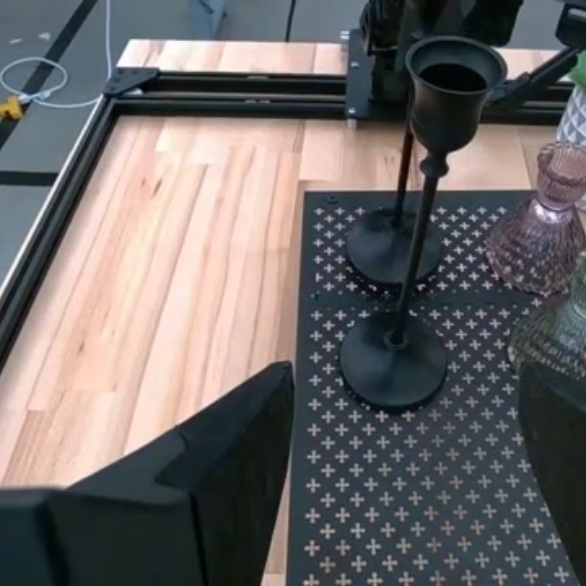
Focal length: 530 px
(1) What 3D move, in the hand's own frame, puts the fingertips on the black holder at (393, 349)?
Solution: 0.3 inches right; 3.4 inches down; 7.9 inches forward
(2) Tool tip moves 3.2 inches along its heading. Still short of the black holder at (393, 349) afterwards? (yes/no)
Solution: yes
